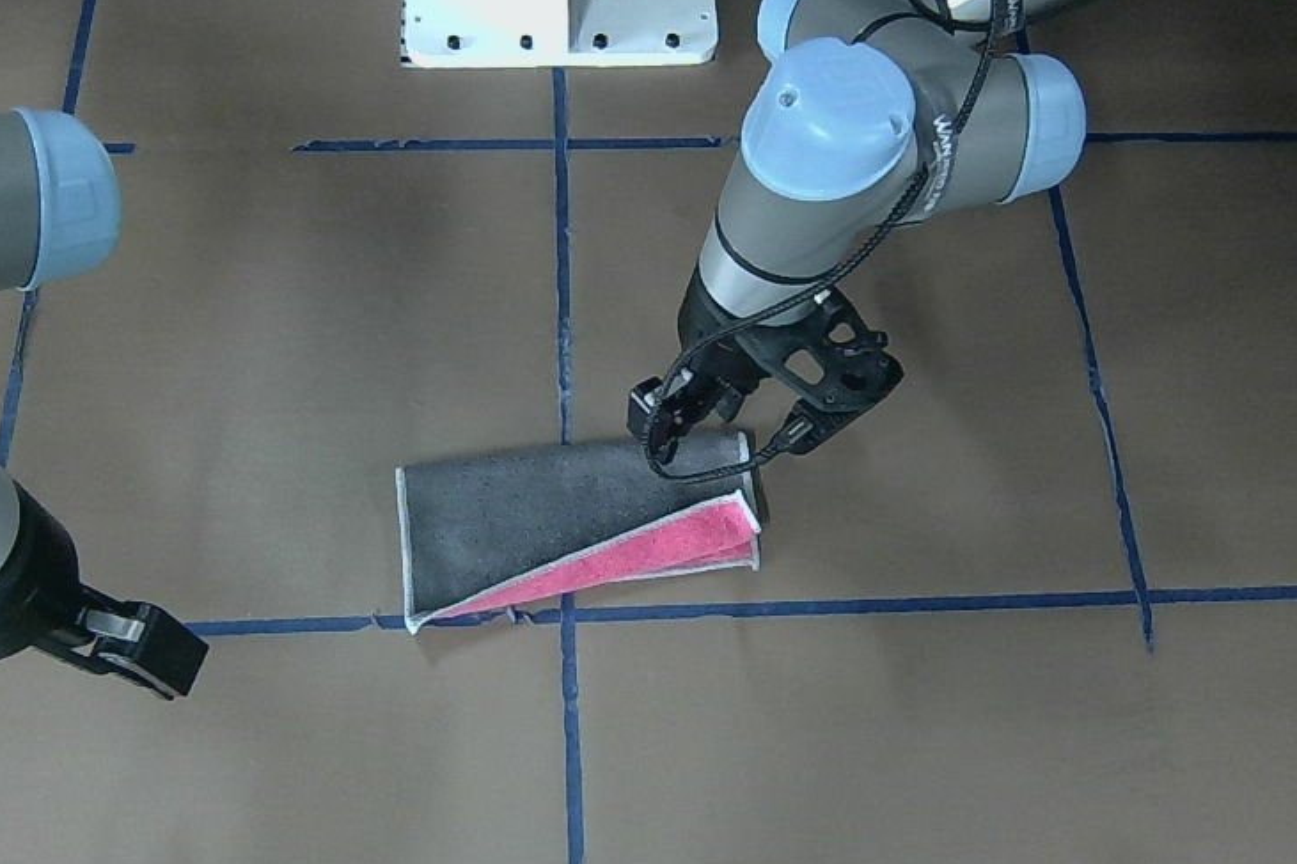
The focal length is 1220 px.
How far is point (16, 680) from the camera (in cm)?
80.1
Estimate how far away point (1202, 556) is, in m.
0.88
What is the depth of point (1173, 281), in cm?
96.8
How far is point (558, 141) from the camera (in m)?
0.99
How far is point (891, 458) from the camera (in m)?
0.89
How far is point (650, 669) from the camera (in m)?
0.81
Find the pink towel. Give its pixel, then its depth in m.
(488, 531), 0.850 m
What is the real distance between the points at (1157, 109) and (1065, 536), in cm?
41.1
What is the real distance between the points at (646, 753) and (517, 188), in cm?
45.4
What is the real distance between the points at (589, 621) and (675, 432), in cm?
14.3
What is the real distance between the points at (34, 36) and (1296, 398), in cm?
105.0
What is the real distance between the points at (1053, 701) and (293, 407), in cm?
56.8
